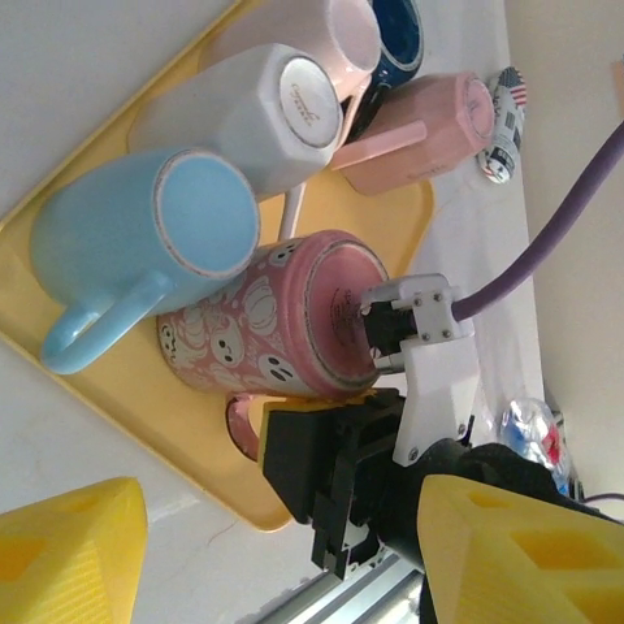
In this shot, which object is farther from the gripper's fingertips, the white mug @ (247,117) or the light blue mug @ (137,241)?
=> white mug
Imagine someone sliding the yellow tray @ (14,273) over to the white mug @ (247,117). Right or left, in the image?
=> right
Which direction in the image, down or up, should the yellow tray @ (14,273) be moved toward the white mug @ (247,117)?
=> up
